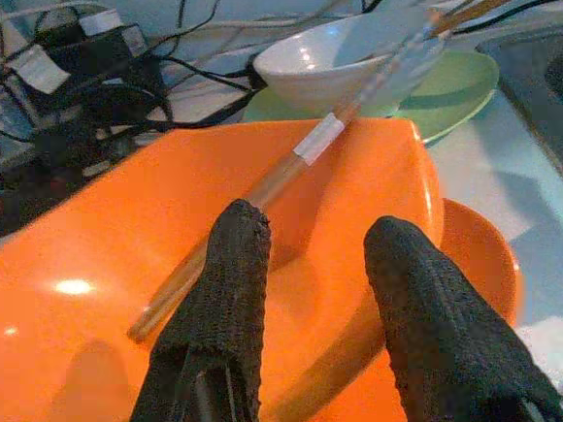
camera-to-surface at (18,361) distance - 16.0 centimeters
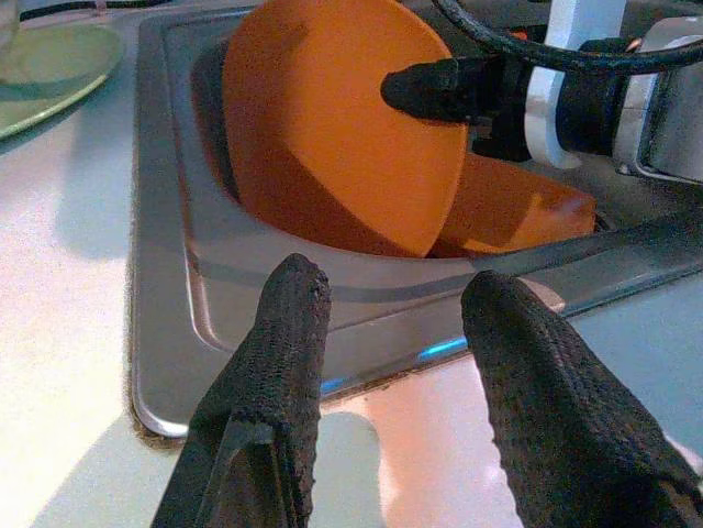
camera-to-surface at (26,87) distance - 27.8 centimeters
